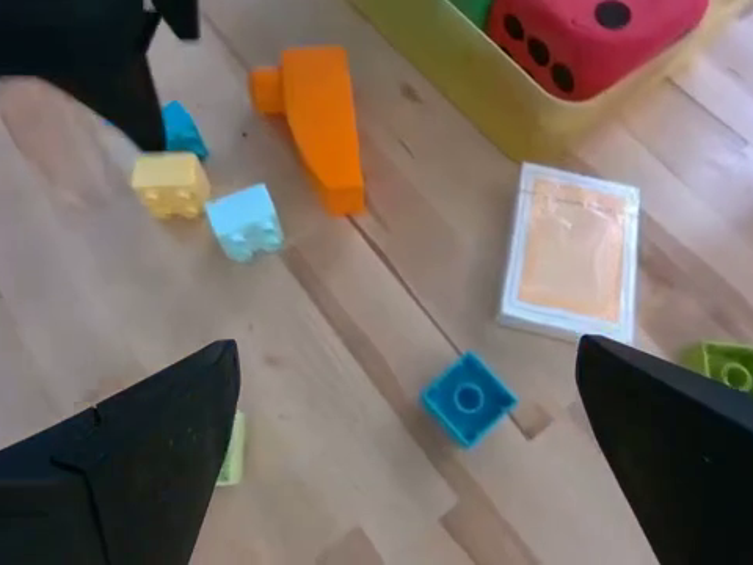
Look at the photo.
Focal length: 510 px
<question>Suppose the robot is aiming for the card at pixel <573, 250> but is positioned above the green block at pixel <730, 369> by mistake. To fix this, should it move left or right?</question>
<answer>Left.</answer>
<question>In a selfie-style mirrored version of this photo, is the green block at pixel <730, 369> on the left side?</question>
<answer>Yes.</answer>
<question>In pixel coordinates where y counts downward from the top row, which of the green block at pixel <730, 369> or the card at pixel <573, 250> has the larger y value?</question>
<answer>The green block.</answer>
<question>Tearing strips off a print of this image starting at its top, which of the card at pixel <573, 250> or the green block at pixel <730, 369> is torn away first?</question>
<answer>The card.</answer>
